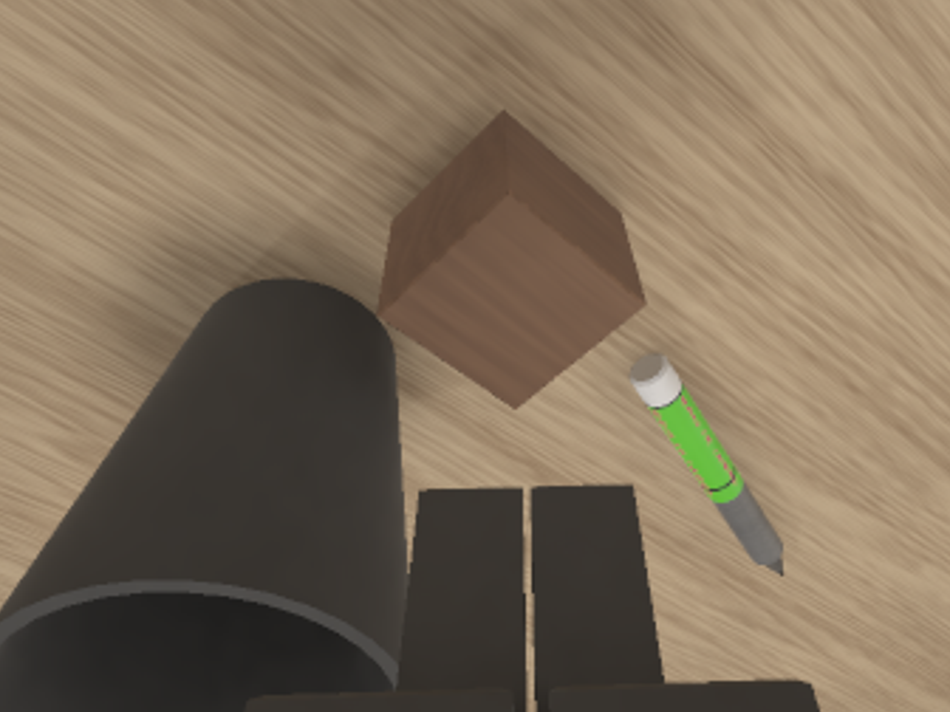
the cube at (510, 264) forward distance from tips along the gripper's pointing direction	8.3cm
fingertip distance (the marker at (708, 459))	16.6cm
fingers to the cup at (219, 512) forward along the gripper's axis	3.6cm
